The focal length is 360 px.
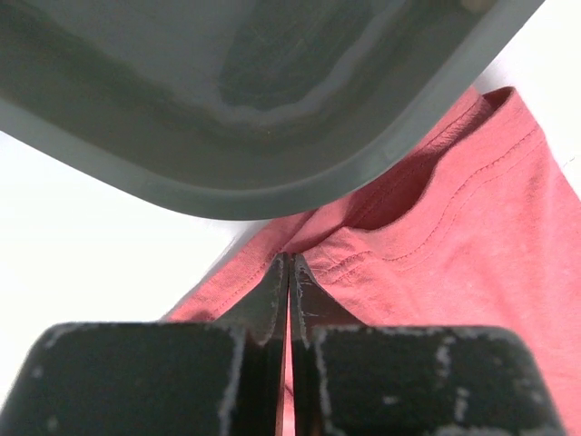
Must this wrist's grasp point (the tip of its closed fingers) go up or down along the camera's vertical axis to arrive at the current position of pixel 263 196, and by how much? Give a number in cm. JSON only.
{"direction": "up", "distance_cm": 2.3}

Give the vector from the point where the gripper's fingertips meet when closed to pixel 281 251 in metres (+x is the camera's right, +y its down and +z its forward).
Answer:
(-0.003, -0.002, 0.003)

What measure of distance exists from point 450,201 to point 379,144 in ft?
0.20

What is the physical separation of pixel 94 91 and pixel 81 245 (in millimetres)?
80

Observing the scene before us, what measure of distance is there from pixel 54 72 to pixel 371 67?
0.11 m

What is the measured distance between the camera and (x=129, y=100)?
13.1 centimetres

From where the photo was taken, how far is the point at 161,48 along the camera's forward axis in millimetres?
137

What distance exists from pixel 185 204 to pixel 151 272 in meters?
0.09

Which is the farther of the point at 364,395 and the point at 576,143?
the point at 576,143

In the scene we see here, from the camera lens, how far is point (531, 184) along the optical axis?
0.13 meters

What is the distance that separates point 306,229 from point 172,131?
0.213 ft

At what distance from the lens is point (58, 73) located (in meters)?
0.12

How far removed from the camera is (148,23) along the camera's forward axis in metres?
0.13

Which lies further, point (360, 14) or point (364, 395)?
point (360, 14)

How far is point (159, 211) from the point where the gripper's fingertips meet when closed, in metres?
0.06

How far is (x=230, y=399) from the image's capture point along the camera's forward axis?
0.098 ft

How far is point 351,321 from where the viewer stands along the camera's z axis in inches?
3.11

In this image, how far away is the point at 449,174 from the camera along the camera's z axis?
0.13m

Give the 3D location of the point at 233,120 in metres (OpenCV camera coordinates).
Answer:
(-0.024, -0.039, 0.143)

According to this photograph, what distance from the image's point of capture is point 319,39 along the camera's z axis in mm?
135

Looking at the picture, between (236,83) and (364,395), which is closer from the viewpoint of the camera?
(364,395)

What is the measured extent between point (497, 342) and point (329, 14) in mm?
135

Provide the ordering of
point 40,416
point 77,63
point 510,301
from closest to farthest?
point 40,416 → point 77,63 → point 510,301

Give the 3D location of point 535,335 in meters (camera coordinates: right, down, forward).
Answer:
(0.113, 0.056, 0.159)

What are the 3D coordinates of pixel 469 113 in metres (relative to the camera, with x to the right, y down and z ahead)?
(0.061, -0.035, 0.118)

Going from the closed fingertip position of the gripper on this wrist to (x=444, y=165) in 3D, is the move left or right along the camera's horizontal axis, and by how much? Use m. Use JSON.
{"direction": "right", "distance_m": 0.056}

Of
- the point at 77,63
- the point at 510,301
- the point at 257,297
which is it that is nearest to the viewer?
the point at 257,297
